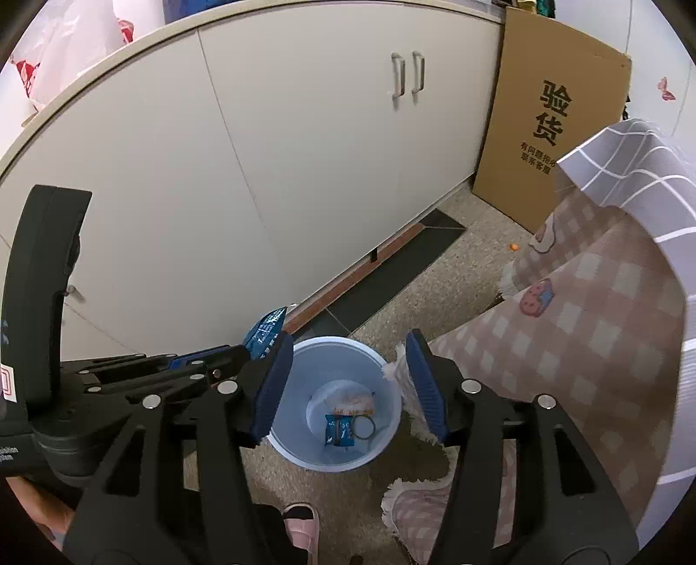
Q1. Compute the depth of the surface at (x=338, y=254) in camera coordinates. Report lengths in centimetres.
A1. It's 71.1 centimetres away.

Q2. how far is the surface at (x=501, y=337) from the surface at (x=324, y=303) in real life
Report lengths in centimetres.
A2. I'd say 69.6 centimetres.

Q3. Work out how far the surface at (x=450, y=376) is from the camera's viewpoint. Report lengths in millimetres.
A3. I'd estimate 84 millimetres.

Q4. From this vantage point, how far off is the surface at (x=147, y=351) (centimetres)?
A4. I'd say 42.7 centimetres.

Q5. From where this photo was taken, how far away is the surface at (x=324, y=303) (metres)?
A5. Approximately 0.806 metres.

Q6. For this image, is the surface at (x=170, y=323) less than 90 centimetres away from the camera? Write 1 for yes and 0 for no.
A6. 1

